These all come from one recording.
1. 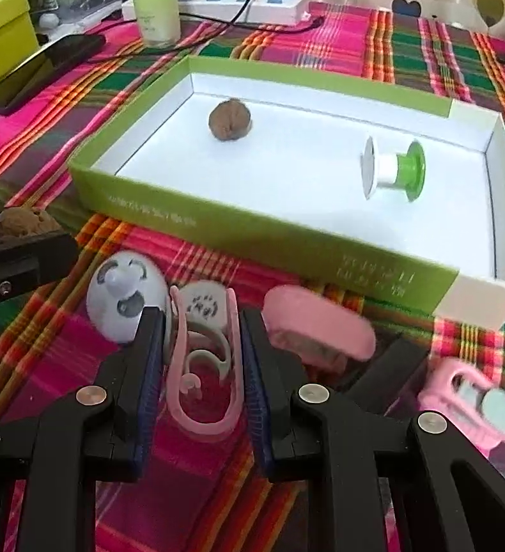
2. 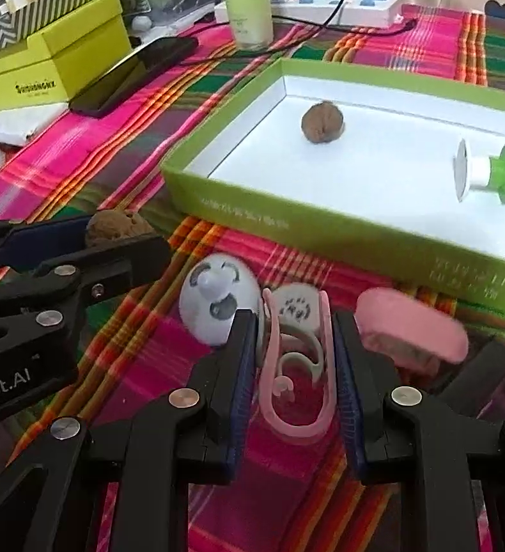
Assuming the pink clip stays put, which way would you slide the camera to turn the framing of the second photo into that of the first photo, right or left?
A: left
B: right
B: right
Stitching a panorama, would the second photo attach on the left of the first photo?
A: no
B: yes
B: yes
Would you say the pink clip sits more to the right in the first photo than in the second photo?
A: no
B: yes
A: no
